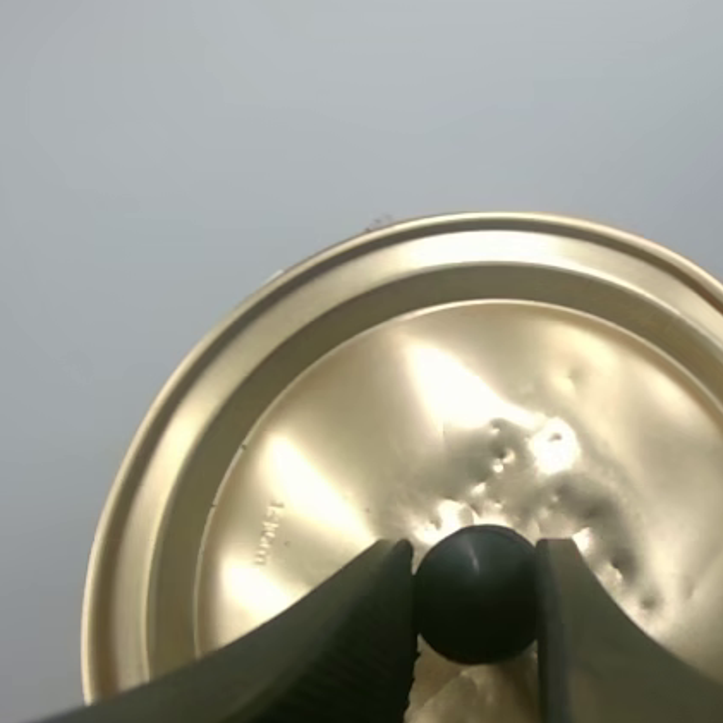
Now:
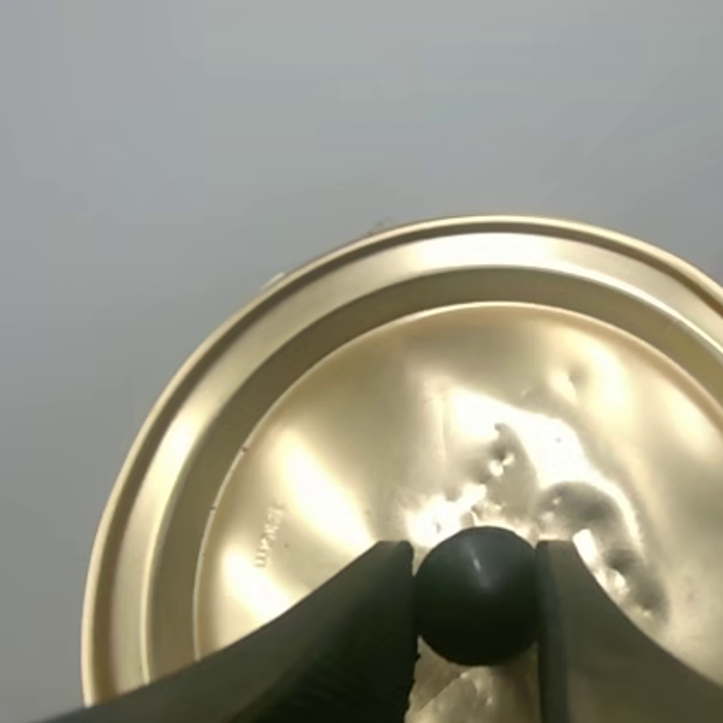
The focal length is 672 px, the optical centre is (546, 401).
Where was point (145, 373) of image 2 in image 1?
hidden
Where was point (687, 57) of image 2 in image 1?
out of view
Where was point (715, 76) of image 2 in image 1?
out of view
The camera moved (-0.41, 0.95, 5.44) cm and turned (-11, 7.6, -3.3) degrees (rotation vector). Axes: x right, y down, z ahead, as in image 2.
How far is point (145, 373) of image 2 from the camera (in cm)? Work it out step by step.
Same point in image 1: hidden, so can't triangulate
Estimated depth ~ 35.7 cm
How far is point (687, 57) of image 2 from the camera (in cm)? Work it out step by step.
Same point in image 1: out of view, so can't triangulate
Estimated depth ~ 40.9 cm
